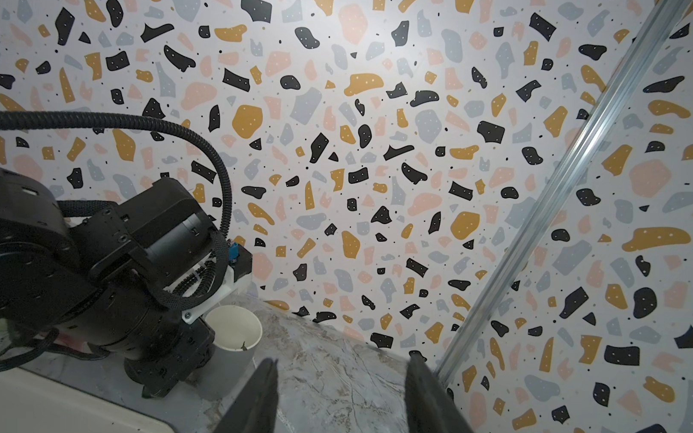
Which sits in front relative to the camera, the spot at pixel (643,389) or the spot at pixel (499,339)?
the spot at pixel (643,389)
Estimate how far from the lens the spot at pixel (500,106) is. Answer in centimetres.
57.4 centimetres
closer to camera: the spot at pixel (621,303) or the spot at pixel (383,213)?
the spot at pixel (621,303)
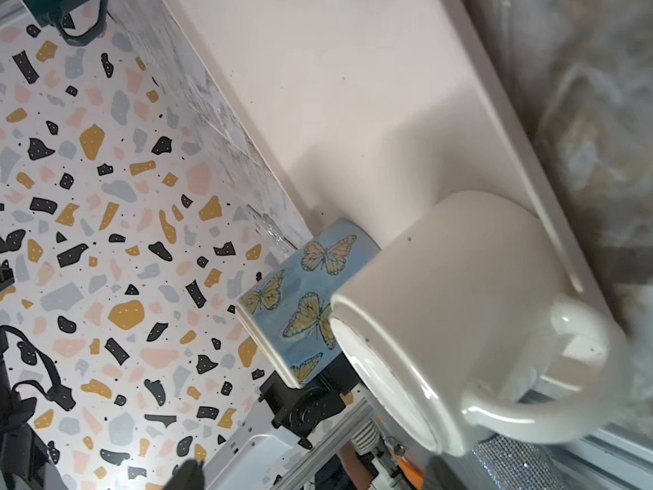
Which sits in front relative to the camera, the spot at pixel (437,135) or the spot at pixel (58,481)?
the spot at pixel (437,135)
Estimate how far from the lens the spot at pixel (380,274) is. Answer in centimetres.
15.9 centimetres
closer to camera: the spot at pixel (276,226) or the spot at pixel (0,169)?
the spot at pixel (276,226)
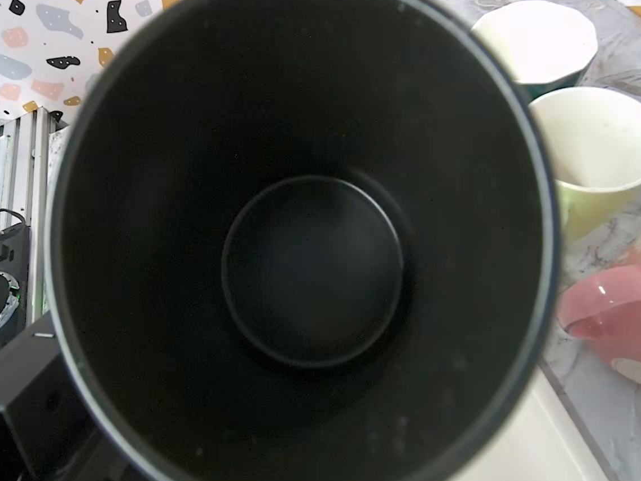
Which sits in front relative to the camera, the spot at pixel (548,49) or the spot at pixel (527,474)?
the spot at pixel (527,474)
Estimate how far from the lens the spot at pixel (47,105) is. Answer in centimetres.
54.7 centimetres
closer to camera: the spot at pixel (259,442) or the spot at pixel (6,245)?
the spot at pixel (259,442)
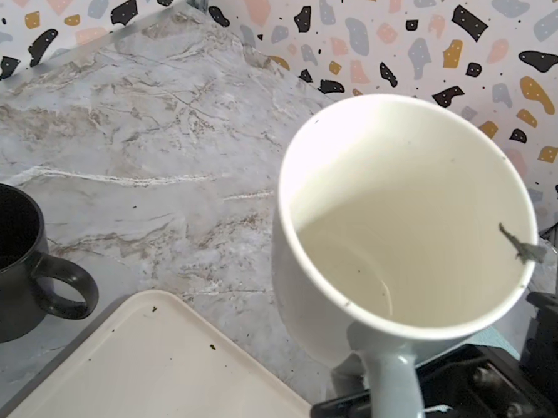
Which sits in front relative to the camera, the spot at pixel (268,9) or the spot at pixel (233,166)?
the spot at pixel (233,166)
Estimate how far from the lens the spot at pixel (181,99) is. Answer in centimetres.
58.7 centimetres
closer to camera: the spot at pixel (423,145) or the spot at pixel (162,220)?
the spot at pixel (423,145)
